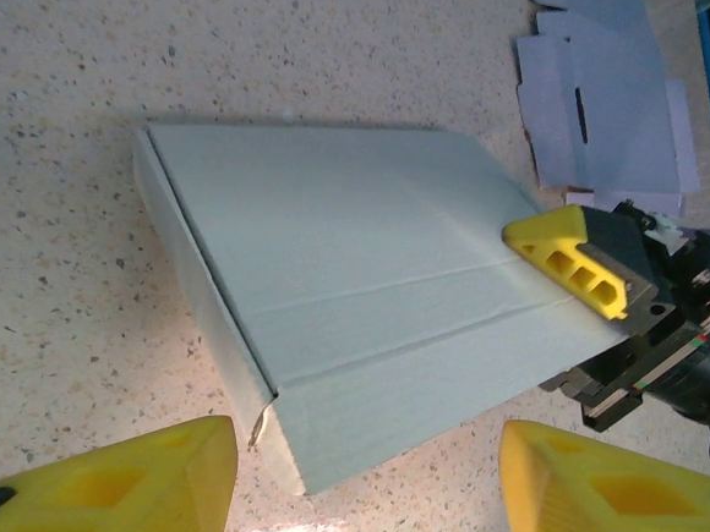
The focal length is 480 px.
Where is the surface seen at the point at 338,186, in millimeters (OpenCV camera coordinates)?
(-7, -36, 214)

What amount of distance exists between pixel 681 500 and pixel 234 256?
0.132 meters

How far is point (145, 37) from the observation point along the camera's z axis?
22.1 centimetres

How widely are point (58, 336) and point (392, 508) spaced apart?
0.602 ft

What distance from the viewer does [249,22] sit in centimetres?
25.4

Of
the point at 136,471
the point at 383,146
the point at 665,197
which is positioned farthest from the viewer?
the point at 665,197

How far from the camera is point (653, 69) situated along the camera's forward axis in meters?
0.512

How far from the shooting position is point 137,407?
19.4 cm

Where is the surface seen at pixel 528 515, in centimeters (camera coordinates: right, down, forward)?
(2.9, 4.1, 7.8)

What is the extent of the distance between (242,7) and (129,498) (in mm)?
256

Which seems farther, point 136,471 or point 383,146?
point 383,146

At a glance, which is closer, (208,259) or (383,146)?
(208,259)

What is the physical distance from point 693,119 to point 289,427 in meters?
0.712

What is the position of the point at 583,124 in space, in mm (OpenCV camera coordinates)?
(198, -123, 408)

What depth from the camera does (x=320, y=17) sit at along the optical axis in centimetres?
28.2

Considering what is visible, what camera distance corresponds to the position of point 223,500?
0.087 meters

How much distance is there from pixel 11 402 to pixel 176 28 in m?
0.179

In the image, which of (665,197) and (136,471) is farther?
(665,197)

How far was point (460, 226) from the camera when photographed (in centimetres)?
22.8

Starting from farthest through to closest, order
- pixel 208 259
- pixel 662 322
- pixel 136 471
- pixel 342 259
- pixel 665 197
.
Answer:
1. pixel 665 197
2. pixel 662 322
3. pixel 342 259
4. pixel 208 259
5. pixel 136 471

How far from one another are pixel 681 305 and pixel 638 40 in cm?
42.2

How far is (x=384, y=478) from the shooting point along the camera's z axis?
25.4 cm

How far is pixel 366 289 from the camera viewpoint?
17.2cm
